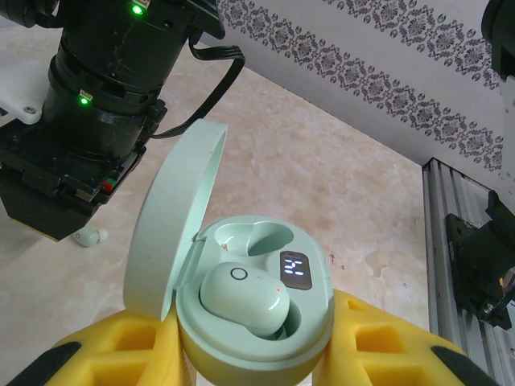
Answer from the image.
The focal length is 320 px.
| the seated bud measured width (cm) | 1.4 |
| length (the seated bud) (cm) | 2.1 |
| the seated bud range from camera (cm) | 7.0 |
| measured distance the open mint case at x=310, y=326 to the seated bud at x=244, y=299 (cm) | 1.6 |
